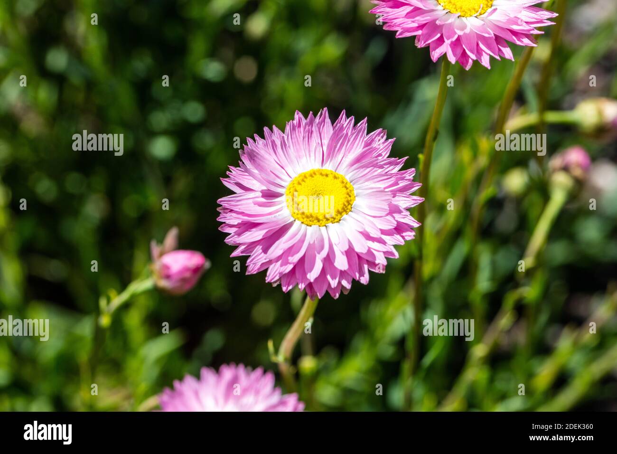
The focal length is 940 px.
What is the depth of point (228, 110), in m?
0.214
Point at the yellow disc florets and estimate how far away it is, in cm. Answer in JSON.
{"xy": [320, 197], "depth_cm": 14.0}
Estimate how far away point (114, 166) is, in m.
0.217
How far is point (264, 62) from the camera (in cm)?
21.3
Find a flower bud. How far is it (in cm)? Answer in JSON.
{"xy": [176, 265], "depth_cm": 15.4}
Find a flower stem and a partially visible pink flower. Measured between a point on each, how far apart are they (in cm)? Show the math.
Flower stem: pixel (422, 215), depth ≈ 14.5 cm
Partially visible pink flower: pixel (229, 392), depth ≈ 16.6 cm
Offset across the image ≈ 4.4 cm
Depth offset = 16.6 - 14.5 = 2.1 cm
Total distance = √(offset across the image² + depth offset²) = √(4.4² + 2.1²) = 4.9 cm
